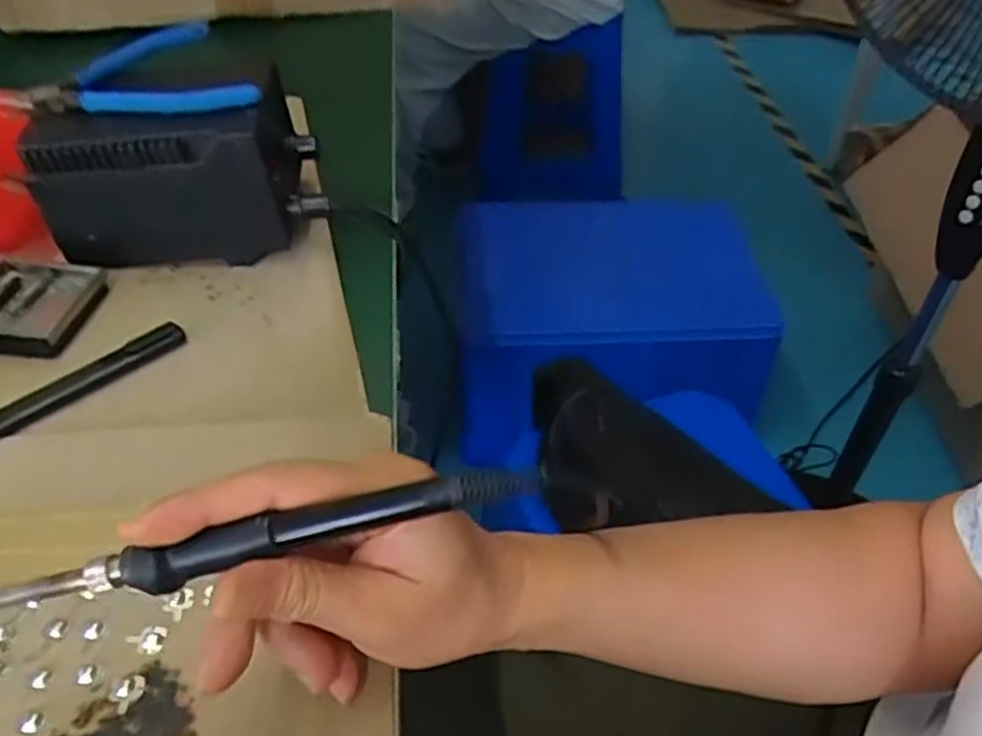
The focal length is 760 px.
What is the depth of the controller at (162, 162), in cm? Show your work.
Edge pixels: (20, 156), (305, 156)
True size ~ 18.6 cm
Size in pixels = 305 - 20 = 285 px
Depth = focal length * true size / size in pixels = 760 * 18.6 / 285 = 49.6 cm
